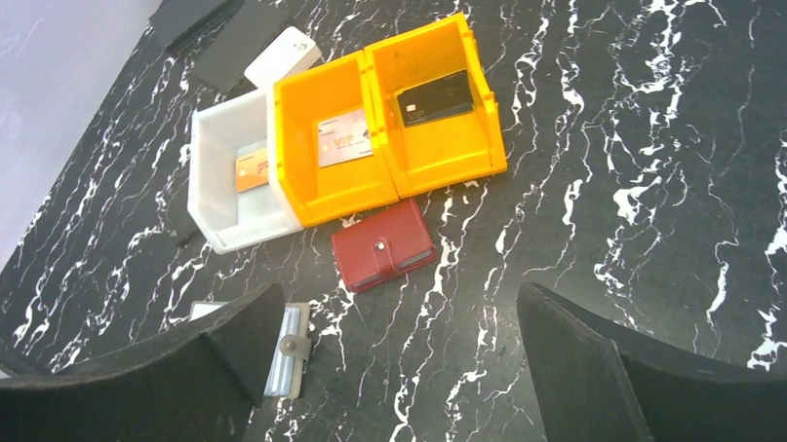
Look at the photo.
### Find the distance between the red card holder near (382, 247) and the camera. I need it in centimetres.
45.4

### Is the red card holder leftward or rightward of the gripper?
left

